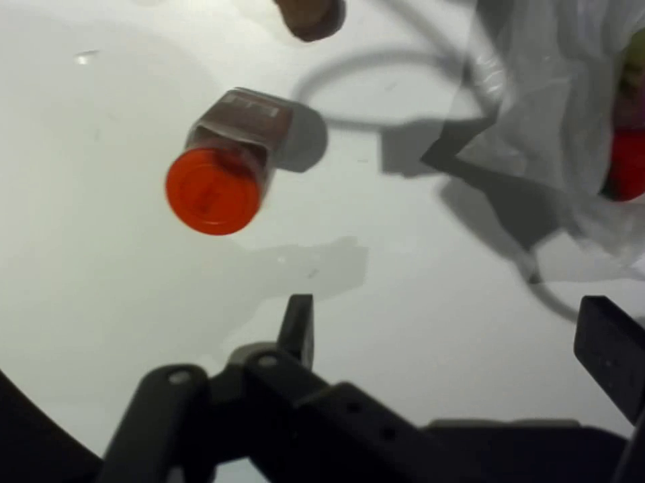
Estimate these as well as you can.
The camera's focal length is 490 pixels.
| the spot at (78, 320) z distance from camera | 16.5 in |
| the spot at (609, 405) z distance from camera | 17.2 in |
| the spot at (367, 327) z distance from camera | 15.9 in |
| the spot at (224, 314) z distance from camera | 16.0 in |
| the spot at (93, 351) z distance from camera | 17.2 in |
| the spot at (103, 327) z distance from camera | 16.6 in |
